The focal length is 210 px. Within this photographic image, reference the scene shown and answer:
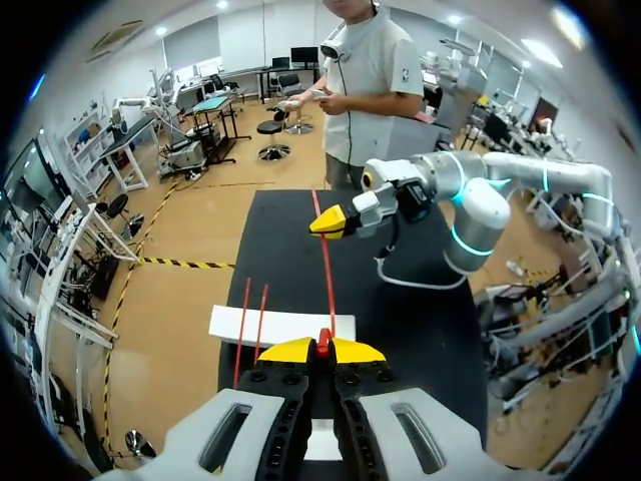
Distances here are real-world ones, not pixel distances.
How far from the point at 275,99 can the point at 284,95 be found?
177.7 centimetres

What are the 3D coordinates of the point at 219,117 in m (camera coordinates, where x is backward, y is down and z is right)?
(-2.984, -2.370, -1.920)

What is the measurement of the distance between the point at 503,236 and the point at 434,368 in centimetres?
218.5

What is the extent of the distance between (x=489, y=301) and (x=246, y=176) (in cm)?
231.2

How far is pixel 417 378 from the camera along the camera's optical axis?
39.8 cm

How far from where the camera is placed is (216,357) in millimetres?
1042

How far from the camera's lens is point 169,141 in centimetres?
181.3

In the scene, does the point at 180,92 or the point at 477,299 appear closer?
the point at 477,299

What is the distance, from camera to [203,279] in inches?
52.59

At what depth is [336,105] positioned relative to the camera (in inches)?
22.07

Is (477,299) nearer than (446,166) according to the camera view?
No

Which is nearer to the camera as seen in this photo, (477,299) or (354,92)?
(354,92)

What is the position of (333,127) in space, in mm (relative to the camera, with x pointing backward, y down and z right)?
(-748, -477, 31)

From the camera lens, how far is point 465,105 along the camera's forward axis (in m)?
1.513

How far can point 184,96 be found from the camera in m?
3.100

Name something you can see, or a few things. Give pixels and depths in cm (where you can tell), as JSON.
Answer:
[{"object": "white block", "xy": [281, 326], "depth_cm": 36.3}, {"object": "thin red tape", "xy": [328, 272]}, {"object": "black mat", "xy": [289, 225], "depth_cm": 63.7}]

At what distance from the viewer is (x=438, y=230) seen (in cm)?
65.2

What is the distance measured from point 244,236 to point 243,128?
9.531ft
